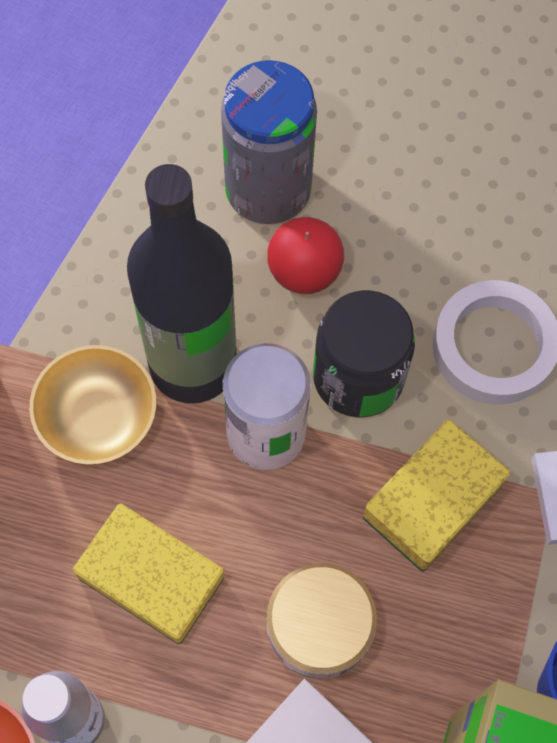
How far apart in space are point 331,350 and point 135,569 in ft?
0.753

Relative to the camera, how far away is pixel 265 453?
38.85 inches

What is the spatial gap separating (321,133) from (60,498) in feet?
1.359

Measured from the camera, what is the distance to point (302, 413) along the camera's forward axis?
37.02 inches

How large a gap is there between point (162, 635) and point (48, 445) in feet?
0.585

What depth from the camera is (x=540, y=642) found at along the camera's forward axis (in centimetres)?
98.3

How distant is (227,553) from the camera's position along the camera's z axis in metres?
1.006

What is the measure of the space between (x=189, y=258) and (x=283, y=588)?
0.278 metres

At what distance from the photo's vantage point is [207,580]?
96.7 cm

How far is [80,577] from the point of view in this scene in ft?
3.197

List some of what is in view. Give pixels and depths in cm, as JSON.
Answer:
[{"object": "bowl", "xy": [93, 405], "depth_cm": 104.7}]

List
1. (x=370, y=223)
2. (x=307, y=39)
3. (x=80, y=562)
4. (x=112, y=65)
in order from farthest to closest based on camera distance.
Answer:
1. (x=112, y=65)
2. (x=307, y=39)
3. (x=370, y=223)
4. (x=80, y=562)

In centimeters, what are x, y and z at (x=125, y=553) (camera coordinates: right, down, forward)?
(-12.1, 14.3, 97.5)

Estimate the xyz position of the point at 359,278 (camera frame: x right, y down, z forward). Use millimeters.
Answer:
(72, -83, 1099)

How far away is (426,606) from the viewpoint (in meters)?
0.992

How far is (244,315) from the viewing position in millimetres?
1084

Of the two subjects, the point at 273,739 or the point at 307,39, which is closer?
the point at 273,739

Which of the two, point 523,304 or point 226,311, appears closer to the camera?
point 226,311
